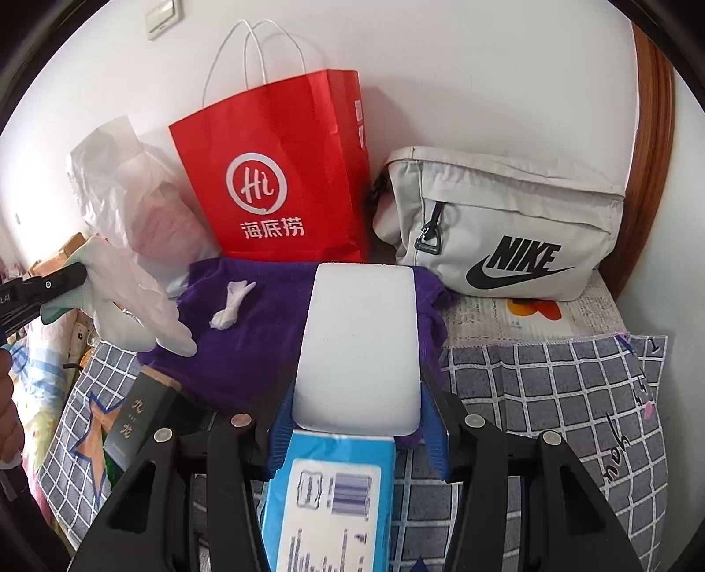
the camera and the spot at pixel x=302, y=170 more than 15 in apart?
No.
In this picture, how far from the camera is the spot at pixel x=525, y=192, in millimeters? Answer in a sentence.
From where the picture was taken, the spot at pixel x=525, y=192 is about 241 mm away.
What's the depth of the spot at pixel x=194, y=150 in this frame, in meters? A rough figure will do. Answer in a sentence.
Along the camera's viewing axis, the spot at pixel x=194, y=150 is 0.26 m out.
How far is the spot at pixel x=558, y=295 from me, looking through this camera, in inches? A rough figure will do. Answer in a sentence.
In this image, the depth of the spot at pixel x=558, y=295 is roughly 11 in.
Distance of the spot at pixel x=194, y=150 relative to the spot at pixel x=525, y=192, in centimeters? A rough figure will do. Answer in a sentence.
The spot at pixel x=525, y=192 and the spot at pixel x=194, y=150 are 40 cm apart.
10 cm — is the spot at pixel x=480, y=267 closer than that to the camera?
No.
